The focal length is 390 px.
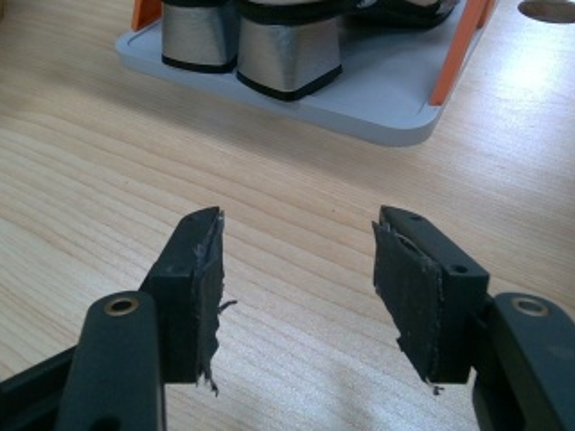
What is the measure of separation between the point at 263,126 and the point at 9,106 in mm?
181

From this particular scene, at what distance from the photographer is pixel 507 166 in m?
0.208

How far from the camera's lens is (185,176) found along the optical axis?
20.9 centimetres

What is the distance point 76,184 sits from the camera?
208 mm

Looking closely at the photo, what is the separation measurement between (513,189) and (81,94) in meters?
0.274

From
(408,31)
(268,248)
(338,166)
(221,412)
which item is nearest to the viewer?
(221,412)

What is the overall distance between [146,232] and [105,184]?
46mm

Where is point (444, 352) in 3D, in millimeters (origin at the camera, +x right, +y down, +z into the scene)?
(30, 26, 76)

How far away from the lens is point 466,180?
202mm

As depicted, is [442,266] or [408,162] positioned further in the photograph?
[408,162]

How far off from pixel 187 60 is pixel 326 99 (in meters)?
0.095

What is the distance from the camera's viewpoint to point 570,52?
28.0cm

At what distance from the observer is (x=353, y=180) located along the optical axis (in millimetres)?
204

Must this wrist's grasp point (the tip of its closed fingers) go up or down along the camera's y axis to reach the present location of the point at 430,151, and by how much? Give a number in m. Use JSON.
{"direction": "up", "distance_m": 0.041}

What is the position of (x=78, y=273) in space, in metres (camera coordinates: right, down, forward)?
(-0.094, 0.026, 0.170)

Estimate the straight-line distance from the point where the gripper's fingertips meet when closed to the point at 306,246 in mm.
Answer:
66

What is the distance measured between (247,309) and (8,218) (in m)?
0.137

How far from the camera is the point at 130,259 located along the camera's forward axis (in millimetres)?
175

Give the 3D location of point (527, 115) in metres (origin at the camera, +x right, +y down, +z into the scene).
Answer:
(0.140, -0.058, 0.234)

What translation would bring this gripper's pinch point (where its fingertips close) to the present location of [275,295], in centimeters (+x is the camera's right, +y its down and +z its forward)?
(-0.8, 2.7, 4.9)

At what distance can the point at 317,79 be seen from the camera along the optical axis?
234 millimetres

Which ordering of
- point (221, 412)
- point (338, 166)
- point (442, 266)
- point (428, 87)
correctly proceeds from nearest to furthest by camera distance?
point (442, 266) → point (221, 412) → point (338, 166) → point (428, 87)

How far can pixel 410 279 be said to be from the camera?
84 millimetres

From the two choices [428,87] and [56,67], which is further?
[56,67]

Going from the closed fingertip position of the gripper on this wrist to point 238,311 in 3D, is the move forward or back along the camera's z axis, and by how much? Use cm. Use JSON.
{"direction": "forward", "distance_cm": 4.5}

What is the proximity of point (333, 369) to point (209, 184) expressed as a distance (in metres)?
0.112

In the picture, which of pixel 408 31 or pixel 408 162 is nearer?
pixel 408 162
